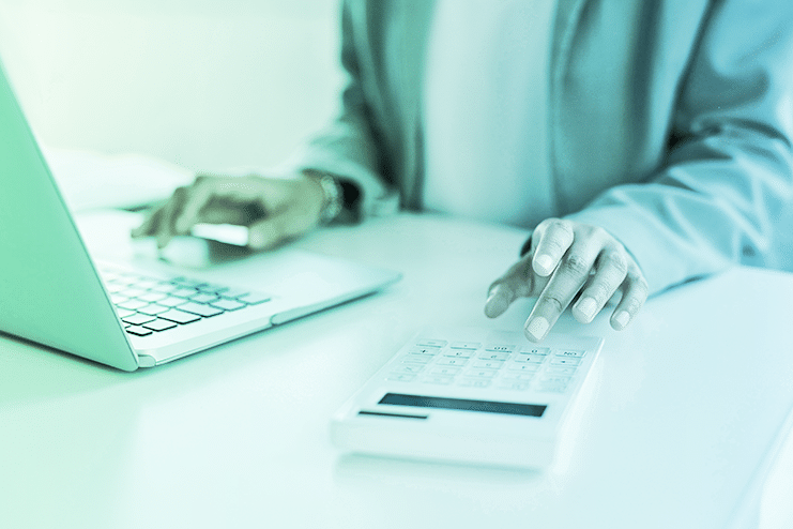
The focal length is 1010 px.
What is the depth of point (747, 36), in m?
0.820
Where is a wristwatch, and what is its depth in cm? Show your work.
Position in the image: (329, 195)
Endpoints: (321, 171), (334, 217)
Size in the image = sqrt((334 - 321)^2 + (217 - 171)^2) = 48 px
Real size: about 4.7 cm
Distance from the camera = focal length * real size / size in the image = 1010 * 4.7 / 48 = 98.9 cm
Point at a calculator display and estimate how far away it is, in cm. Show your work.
Position in the image: (463, 404)
Endpoints: (380, 399), (543, 410)
Size in the image = sqrt((543 - 380)^2 + (410 - 399)^2) = 163 px
Real size: about 8.3 cm
Distance from the camera = focal length * real size / size in the image = 1010 * 8.3 / 163 = 51.4 cm
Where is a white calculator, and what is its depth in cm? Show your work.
Position in the image: (470, 397)
Endpoints: (331, 423), (588, 374)
Size in the image = sqrt((588 - 331)^2 + (423 - 374)^2) = 262 px
Real size: about 13.4 cm
Distance from the camera = focal length * real size / size in the image = 1010 * 13.4 / 262 = 51.7 cm
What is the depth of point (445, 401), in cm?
51.6
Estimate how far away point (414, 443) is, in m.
0.495
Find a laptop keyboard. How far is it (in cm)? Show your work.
Position in the image: (170, 301)
Endpoints: (110, 299), (267, 301)
Size in the image = sqrt((267 - 110)^2 + (301 - 299)^2) = 157 px
Real size: about 10.4 cm
Distance from the camera = focal length * real size / size in the image = 1010 * 10.4 / 157 = 66.9 cm
